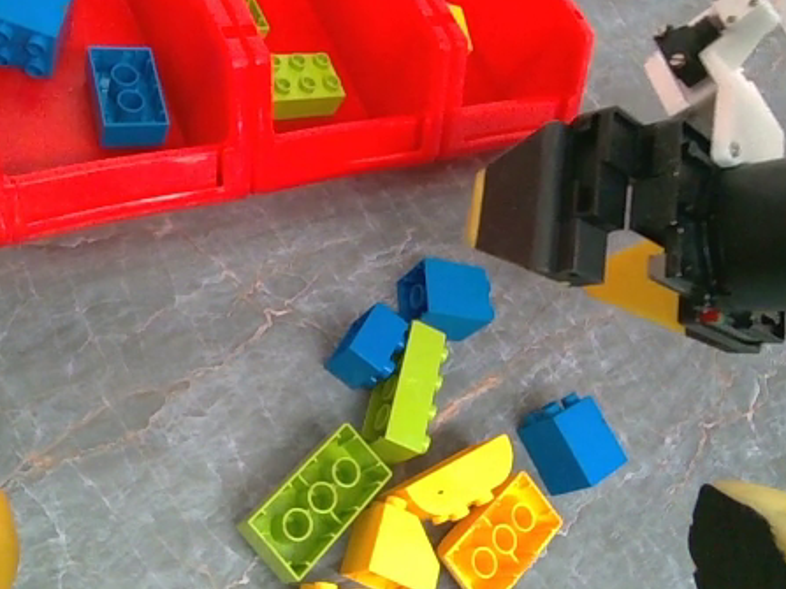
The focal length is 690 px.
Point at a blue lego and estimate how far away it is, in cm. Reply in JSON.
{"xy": [29, 7], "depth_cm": 32.8}
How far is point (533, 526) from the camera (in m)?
0.330
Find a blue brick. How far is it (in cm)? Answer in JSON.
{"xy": [131, 113], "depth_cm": 33.5}
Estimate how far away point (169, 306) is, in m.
0.328
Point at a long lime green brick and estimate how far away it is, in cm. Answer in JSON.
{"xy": [296, 526], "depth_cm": 29.1}
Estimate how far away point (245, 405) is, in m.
0.322
